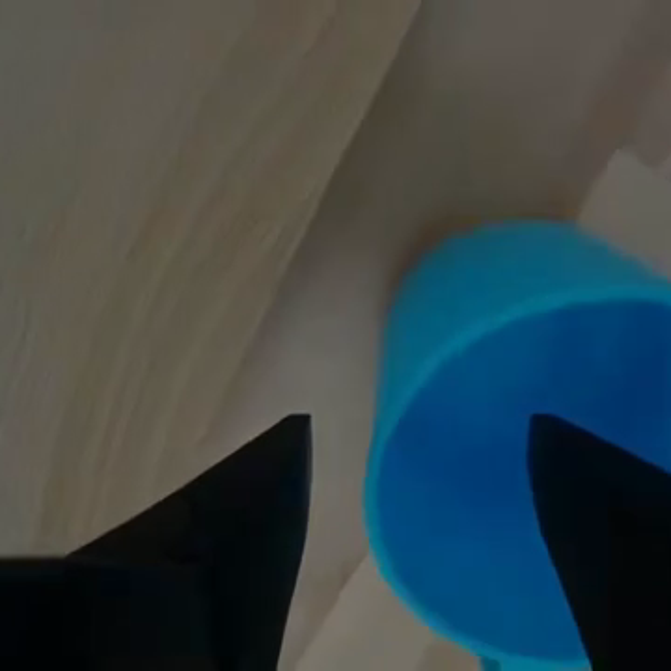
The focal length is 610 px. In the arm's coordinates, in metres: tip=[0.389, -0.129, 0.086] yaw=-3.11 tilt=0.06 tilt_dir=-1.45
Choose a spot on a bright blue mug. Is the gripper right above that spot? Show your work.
Bright blue mug: at (500, 301)
Going straight down, the gripper lands at: (413, 352)
Offset right in the image ≈ 0.014 m
Offset up in the image ≈ 0.025 m
Image right, in the arm's axes = (cos(yaw), sin(yaw)) = (cos(-3.11), sin(-3.11)) = (-1.000, -0.032)
Image up, in the arm's axes = (-sin(yaw), cos(yaw)) = (0.032, -1.000)
Move = offset right × image right + offset up × image up = 0.014 × (-1.000, -0.032) + 0.025 × (0.032, -1.000) = (-0.013, -0.025) m
Goal = tip + move = (0.389, -0.129) + (-0.013, -0.025) = (0.376, -0.154) m
Length of the move = √((-0.013)² + (-0.025)²) = 0.028 m
Lined up (within 0.02 m)? 0.028 ≥ 0.02, so no
